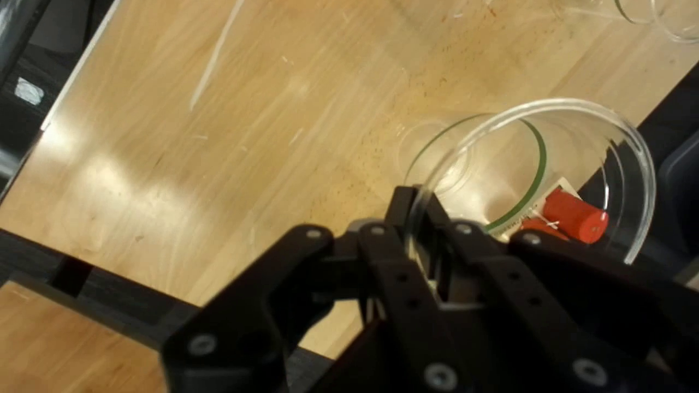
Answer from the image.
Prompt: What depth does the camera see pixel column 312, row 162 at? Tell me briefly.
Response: Close to 14.0 inches.

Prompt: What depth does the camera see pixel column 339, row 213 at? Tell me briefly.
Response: Close to 15.1 inches.

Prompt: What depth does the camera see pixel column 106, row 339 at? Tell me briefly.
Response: Close to 21.4 inches.

